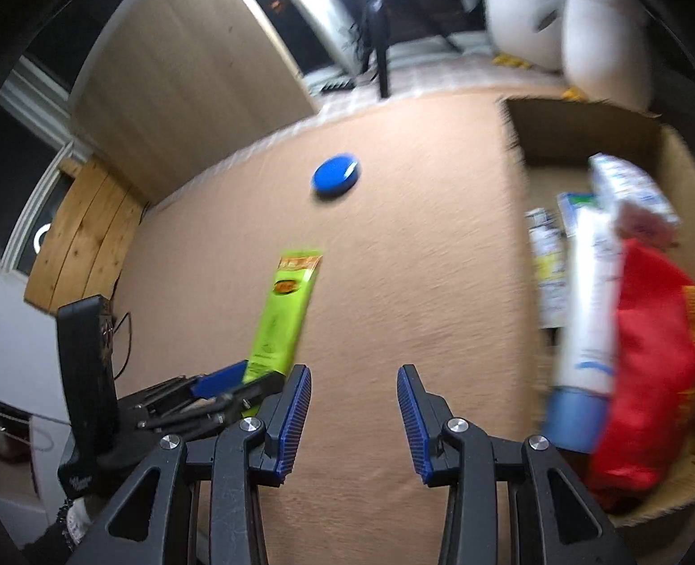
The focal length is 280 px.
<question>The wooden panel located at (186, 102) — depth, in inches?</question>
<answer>13.6</answer>
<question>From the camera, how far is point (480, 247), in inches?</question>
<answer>6.7</answer>
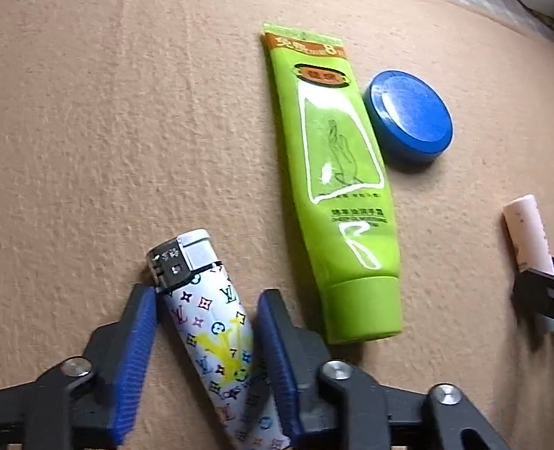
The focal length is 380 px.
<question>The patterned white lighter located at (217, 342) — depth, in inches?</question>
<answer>4.3</answer>
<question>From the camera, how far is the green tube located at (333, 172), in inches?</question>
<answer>5.5</answer>
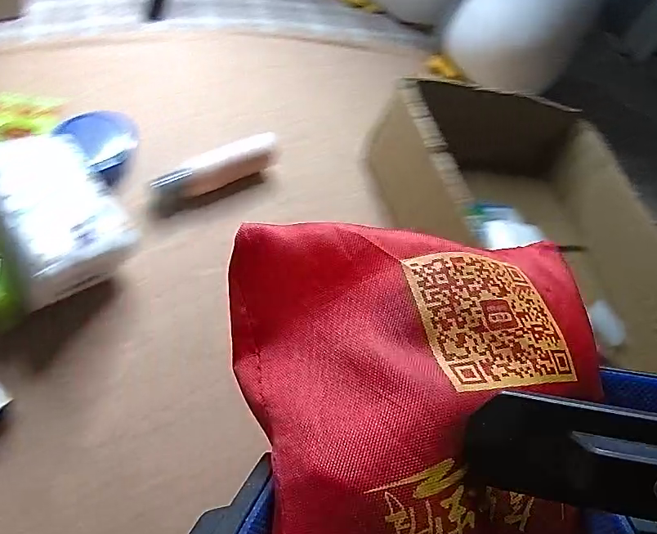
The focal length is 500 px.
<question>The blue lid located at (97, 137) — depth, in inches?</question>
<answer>9.8</answer>
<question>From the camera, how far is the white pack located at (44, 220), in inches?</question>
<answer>7.1</answer>
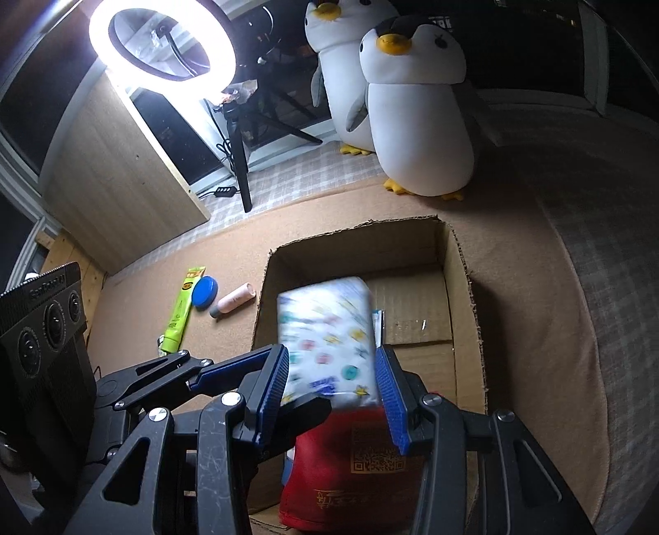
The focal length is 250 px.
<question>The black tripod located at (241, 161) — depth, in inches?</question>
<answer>14.9</answer>
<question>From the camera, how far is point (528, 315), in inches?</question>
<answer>7.0</answer>
